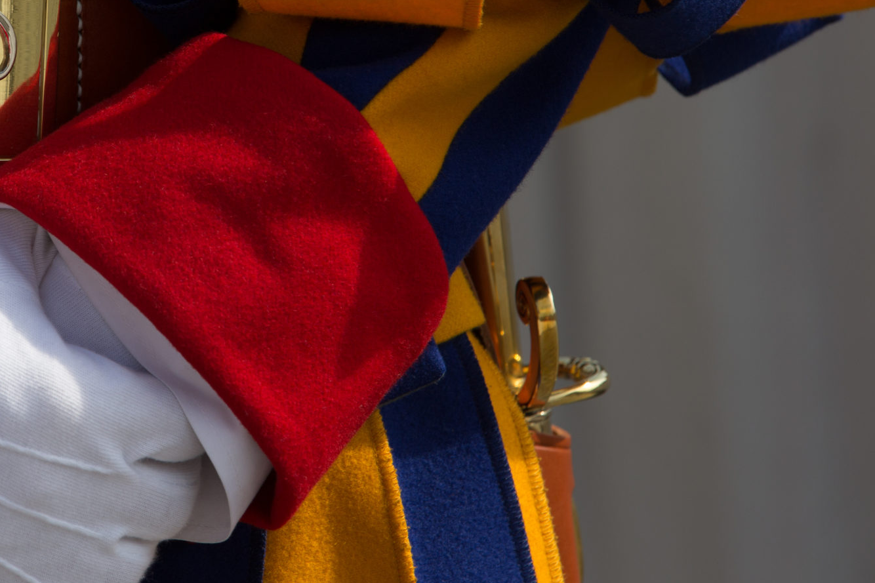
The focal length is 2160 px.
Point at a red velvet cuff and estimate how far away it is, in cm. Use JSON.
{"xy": [250, 240], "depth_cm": 65.1}
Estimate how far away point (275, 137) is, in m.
0.662
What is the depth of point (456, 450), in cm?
74.8
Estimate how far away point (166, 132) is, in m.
0.661
